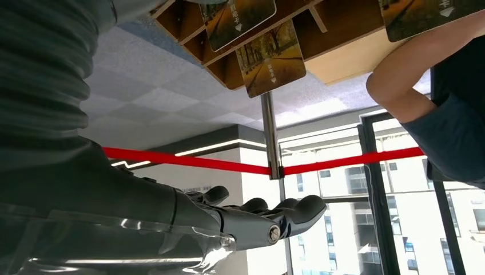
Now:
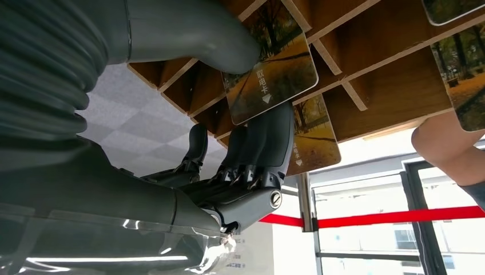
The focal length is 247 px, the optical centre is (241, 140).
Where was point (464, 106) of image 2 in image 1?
[391, 24]
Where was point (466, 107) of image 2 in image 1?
[392, 25]
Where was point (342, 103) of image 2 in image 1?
[309, 28]
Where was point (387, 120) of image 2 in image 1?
[341, 39]
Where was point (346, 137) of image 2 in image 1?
[311, 56]
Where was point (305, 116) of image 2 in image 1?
[279, 41]
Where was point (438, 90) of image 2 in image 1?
[377, 12]
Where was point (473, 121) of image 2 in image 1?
[395, 34]
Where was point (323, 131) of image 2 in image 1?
[293, 52]
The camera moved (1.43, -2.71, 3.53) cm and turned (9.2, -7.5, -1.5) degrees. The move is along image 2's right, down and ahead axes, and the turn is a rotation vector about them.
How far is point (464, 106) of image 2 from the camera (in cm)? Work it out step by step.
Same point in image 1: (391, 24)
Lens distortion: small
Corrected for the turn = (391, 24) rotated by (-9.2, 7.5, 1.5) degrees = (431, 66)
Parallax in y = 66 − 106 = -40 px
Pixels from centre = 66 − 140 = -74 px
Depth = (focal length × move down − pixels from centre × move ahead) ÷ parallax = (247 × (-2.71) − (-74) × 3.53) ÷ (-40) = (-669.37 − (-261.22)) ÷ (-40) = -408.15 ÷ (-40) = 10.2 cm
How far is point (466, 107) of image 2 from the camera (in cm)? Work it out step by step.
Same point in image 1: (392, 25)
Lens distortion: small
Corrected for the turn = (392, 25) rotated by (-9.2, 7.5, 1.5) degrees = (432, 67)
Parallax in y = 67 − 107 = -40 px
Pixels from centre = 67 − 140 = -73 px
Depth = (focal length × move down − pixels from centre × move ahead) ÷ parallax = (247 × (-2.71) − (-73) × 3.53) ÷ (-40) = (-669.37 − (-257.69)) ÷ (-40) = -411.68 ÷ (-40) = 10.3 cm
